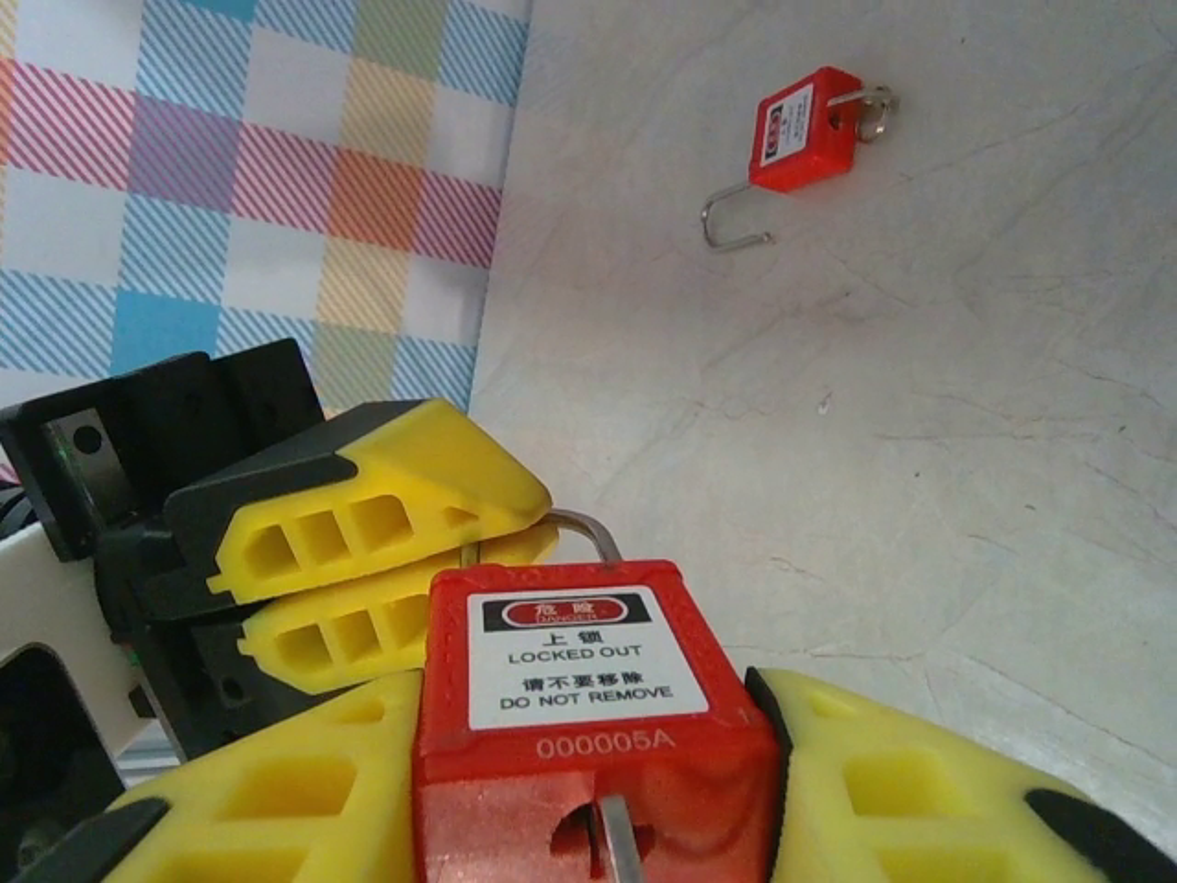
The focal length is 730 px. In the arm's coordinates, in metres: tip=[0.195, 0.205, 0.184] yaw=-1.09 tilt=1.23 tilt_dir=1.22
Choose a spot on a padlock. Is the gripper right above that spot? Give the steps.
Padlock: at (594, 736)
Going straight down, the gripper lands at: (591, 716)
Error right in the picture: about 0.015 m
Error up in the picture: about -0.001 m
Picture right, in the arm's axes = (cos(yaw), sin(yaw)) = (cos(-1.09), sin(-1.09)) = (0.462, -0.887)
Picture up, in the arm's axes = (-sin(yaw), cos(yaw)) = (0.887, 0.462)
Move = error right * picture right + error up * picture up = 0.015 * (0.462, -0.887) + (-0.001) * (0.887, 0.462) = (0.006, -0.014) m
Goal = tip + move = (0.195, 0.205) + (0.006, -0.014) = (0.201, 0.191) m
Length of the move = sqrt(0.006^2 + (-0.014)^2) = 0.015 m
Lined up (within 0.02 m)? 0.015 < 0.02, so yes
